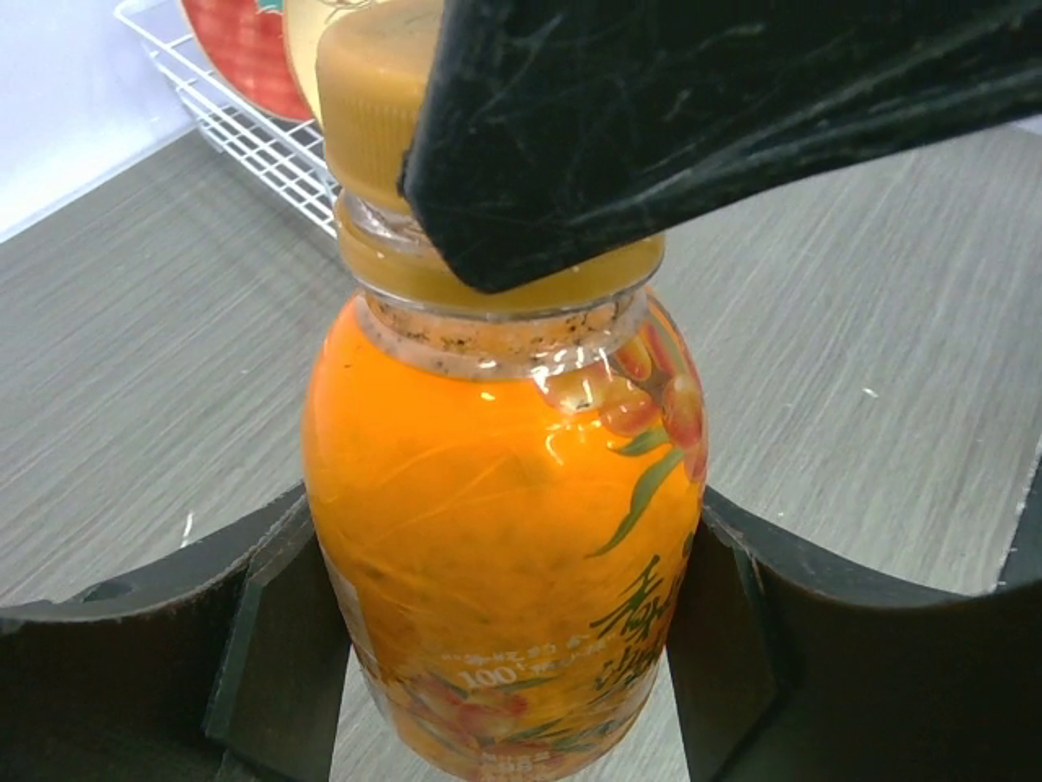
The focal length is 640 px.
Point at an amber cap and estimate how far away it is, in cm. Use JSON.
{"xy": [378, 49], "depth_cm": 6.0}
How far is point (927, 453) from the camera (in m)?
0.375
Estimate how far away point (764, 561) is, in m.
0.086
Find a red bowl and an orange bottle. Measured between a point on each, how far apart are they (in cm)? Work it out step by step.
Red bowl: pixel (236, 31), depth ≈ 48.3 cm
Orange bottle: pixel (505, 443), depth ≈ 7.4 cm
Difference in the image plane ≈ 35.6 cm
Depth difference = 48.3 - 7.4 = 40.9 cm
Distance = √(difference in the image plane² + depth difference²) = √(35.6² + 40.9²) = 54.2 cm
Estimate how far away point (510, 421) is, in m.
0.074
